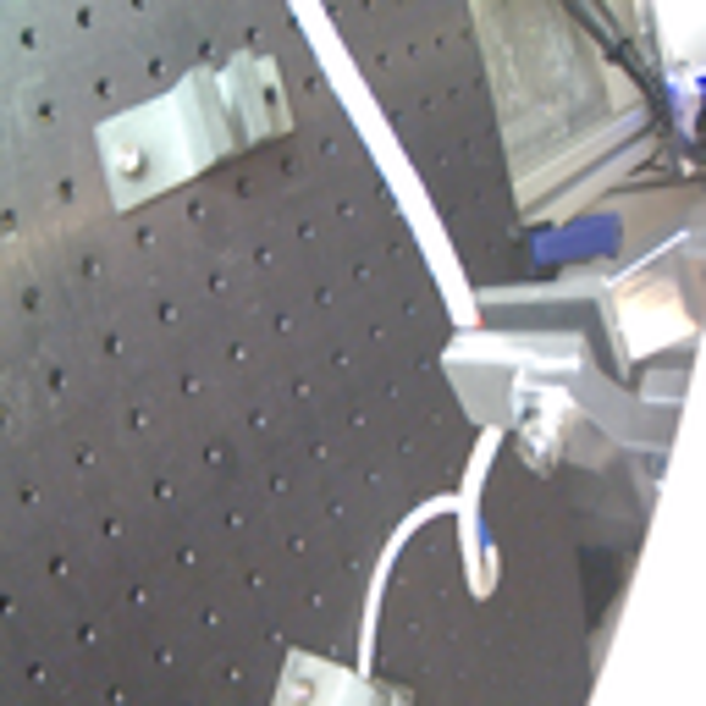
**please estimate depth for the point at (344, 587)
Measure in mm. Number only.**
289

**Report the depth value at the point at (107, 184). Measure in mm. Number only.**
217

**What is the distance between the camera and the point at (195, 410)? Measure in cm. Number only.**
24.2

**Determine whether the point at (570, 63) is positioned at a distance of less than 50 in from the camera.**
Yes

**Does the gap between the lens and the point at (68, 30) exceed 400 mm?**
No

